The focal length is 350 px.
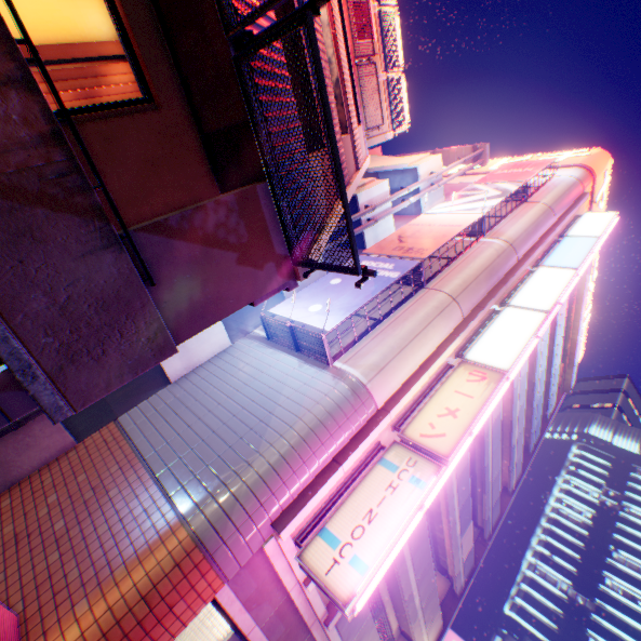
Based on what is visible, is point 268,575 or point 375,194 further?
point 375,194

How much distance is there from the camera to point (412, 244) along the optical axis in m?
12.3

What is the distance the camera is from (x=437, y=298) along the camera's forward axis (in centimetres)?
1064

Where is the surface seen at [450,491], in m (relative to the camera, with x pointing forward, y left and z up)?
(12.85, -4.78, -6.27)

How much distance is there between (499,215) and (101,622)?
55.3 feet

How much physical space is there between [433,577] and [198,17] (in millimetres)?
17472

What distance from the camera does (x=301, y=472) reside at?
7.07 m

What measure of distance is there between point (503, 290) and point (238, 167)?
10571mm

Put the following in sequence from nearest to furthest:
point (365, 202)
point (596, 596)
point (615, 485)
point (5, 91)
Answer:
point (5, 91) < point (365, 202) < point (596, 596) < point (615, 485)

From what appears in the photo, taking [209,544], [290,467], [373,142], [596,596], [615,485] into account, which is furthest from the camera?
[615,485]

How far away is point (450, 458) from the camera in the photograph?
788 centimetres

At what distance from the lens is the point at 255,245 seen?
4.31 m

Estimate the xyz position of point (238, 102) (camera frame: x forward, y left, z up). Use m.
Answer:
(3.91, 0.94, 2.50)

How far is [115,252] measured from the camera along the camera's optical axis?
3166 mm

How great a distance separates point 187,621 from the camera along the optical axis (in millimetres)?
5780

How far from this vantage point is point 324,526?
7218 millimetres

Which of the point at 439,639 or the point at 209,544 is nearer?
the point at 209,544

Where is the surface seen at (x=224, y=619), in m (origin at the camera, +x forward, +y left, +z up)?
(17.04, 4.64, -14.45)

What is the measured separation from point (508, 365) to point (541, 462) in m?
64.5

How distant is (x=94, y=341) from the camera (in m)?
3.21

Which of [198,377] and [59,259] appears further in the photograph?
[198,377]

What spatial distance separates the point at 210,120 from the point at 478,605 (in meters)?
61.9

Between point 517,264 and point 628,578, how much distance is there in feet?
187
